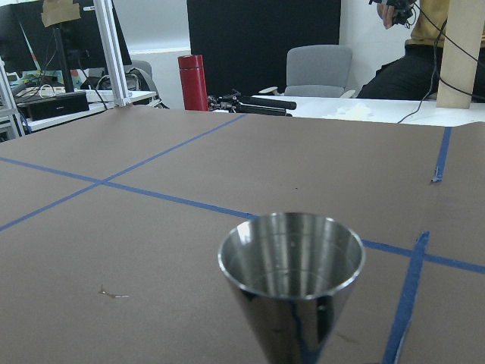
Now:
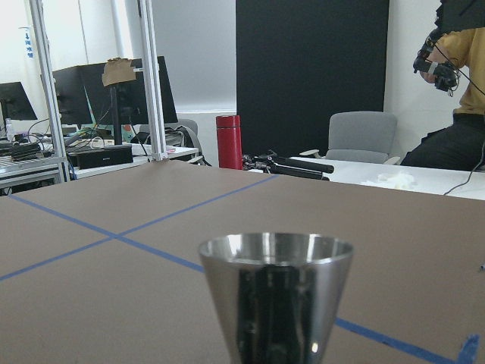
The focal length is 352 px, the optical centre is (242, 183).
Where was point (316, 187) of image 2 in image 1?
[282, 124]
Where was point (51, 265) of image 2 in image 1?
[45, 213]
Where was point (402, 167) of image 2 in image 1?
[358, 100]
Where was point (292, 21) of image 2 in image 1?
out of view
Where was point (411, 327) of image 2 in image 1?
[377, 232]
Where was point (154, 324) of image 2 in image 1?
[163, 251]
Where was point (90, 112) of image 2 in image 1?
[32, 57]
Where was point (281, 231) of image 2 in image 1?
[258, 166]
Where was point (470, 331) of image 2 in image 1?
[423, 230]
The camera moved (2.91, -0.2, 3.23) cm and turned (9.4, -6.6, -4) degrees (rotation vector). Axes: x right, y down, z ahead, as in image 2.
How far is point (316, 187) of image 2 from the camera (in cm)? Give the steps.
Same point in image 1: (282, 124)
Lens distortion: small
With the camera's turn undone = (282, 124) rotated by (-9.4, 6.6, 4) degrees = (325, 186)
Parallax in x = 325 - 316 = 9 px, too small to triangulate
Depth ≈ 66.1 cm
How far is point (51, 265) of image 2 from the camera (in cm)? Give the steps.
Same point in image 1: (45, 213)
Lens distortion: small
With the camera's turn undone = (45, 213) rotated by (-9.4, 6.6, 4) degrees = (88, 257)
Parallax in x = 88 - 51 = 37 px
Pixels from centre = 88 - 242 = -154 px
Depth = (focal length * move right - pixels from centre * move ahead) / parallax = (352 * 2.91 - (-154) * 3.23) / 37 = (1024.32 - (-497.42)) / 37 = 1521.74 / 37 = 41.1 cm
